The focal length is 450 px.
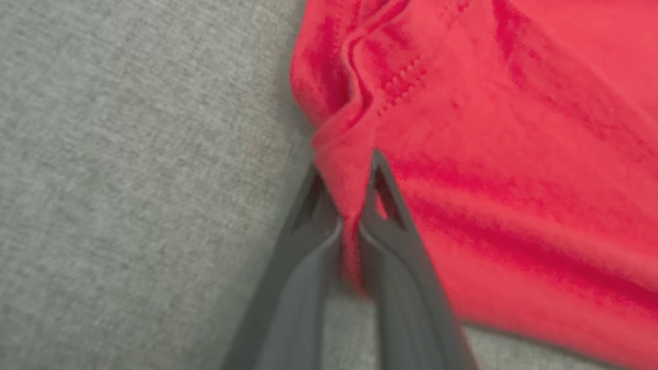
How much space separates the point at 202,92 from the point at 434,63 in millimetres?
62

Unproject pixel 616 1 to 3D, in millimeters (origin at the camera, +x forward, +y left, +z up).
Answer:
(169, -115, 73)

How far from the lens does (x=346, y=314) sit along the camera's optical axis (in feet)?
0.323

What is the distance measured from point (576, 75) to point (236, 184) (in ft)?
0.367

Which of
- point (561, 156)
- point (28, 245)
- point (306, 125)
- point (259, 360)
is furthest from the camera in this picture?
point (561, 156)

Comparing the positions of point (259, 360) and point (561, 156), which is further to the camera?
point (561, 156)

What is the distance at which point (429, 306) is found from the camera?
6.8 cm

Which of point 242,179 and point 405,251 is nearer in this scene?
point 405,251

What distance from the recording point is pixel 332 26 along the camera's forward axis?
115 mm

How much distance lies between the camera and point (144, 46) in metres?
0.096

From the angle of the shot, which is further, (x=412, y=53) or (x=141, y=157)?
(x=412, y=53)

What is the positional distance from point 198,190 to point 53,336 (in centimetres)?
3.5

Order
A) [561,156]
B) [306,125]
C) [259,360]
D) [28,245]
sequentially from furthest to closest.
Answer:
1. [561,156]
2. [306,125]
3. [28,245]
4. [259,360]

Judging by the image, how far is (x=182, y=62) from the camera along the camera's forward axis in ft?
0.321

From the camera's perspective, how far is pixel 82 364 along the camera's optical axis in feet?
0.268

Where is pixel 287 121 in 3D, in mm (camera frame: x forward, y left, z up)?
(103, 10, 15)

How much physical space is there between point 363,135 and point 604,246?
3.09 inches

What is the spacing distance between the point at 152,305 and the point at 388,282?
1.78 inches

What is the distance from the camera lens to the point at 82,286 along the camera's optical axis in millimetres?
83

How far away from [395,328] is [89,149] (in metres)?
0.066

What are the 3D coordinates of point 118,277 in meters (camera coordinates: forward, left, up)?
(0.086, 0.039, -0.017)

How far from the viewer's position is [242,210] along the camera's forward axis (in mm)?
95

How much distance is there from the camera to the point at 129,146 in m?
0.090
